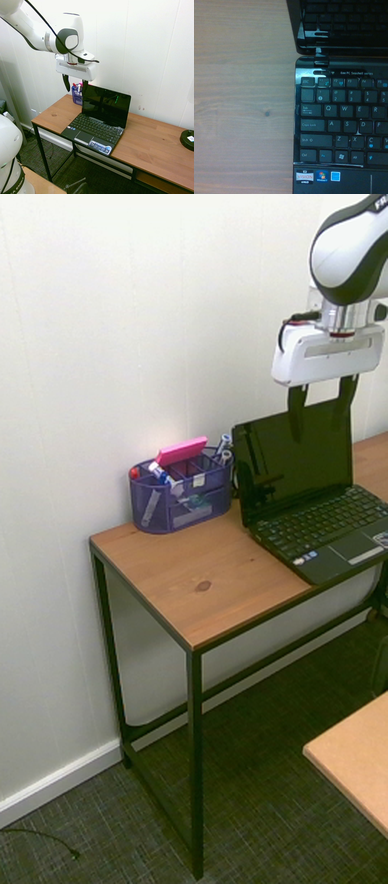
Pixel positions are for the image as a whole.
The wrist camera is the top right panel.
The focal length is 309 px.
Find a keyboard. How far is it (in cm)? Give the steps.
Position in the image: (382, 123)
Edges: (380, 168), (383, 60)
Size in the image = √((383 − 380)² + (168 − 60)²) = 108 px
Physical size ≈ 11.4 cm
Distance from the camera = focal length × physical size / size in the image = 309 × 11.4 / 108 = 32.6 cm
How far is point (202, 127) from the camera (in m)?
0.373
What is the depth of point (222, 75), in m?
0.377
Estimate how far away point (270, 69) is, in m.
0.375
